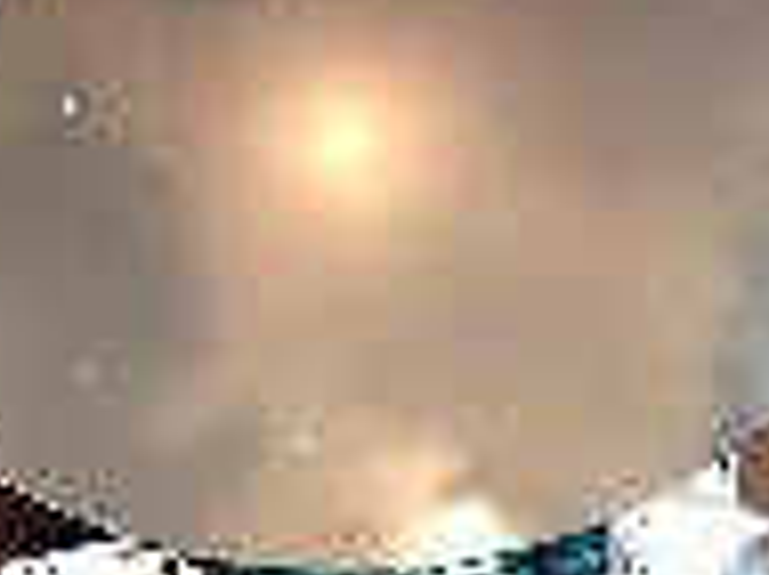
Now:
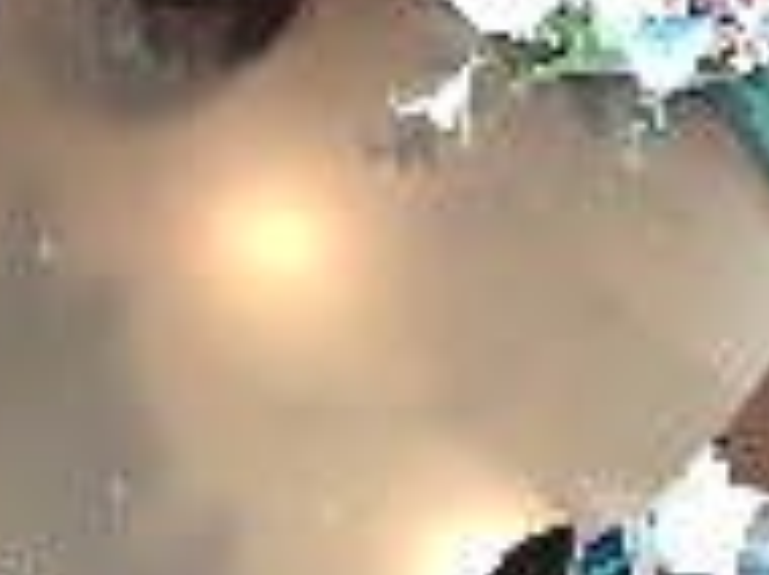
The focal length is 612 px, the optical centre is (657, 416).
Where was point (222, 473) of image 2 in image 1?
[206, 380]
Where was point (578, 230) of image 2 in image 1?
[639, 205]
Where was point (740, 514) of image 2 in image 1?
[735, 536]
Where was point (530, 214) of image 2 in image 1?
[592, 176]
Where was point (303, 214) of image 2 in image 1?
[349, 124]
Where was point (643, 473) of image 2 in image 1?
[649, 473]
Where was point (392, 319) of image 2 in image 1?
[420, 256]
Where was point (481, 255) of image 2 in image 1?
[530, 208]
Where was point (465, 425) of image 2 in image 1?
[473, 383]
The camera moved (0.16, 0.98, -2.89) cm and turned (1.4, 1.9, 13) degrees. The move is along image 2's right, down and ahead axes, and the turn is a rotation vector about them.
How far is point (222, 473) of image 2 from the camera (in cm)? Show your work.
Match in image 1: (206, 380)
Lens distortion: too large to triangulate
Depth by eye ≈ 28.0 cm
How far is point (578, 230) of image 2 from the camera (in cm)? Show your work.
Match in image 1: (639, 205)
Lens distortion: small
With the camera's turn undone = (639, 205) rotated by (-1.4, -1.9, -13) degrees = (574, 233)
Parallax in x = 574 − 578 = -4 px, too small to triangulate
Depth by eye ≈ 41.1 cm
